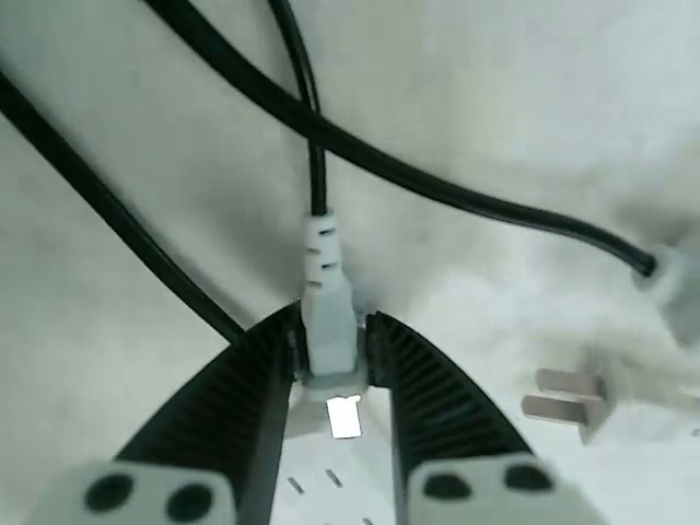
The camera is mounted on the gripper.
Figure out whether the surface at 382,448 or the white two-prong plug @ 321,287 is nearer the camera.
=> The white two-prong plug @ 321,287 is closer to the camera.
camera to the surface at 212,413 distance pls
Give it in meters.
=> That's 0.094 m.
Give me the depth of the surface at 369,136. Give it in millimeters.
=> Somewhere near 105 mm.
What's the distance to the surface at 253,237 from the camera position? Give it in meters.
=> 0.120 m from the camera.
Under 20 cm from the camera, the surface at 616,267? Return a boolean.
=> true
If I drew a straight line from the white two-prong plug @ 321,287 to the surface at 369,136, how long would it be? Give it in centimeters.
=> Roughly 3.5 cm in a straight line.
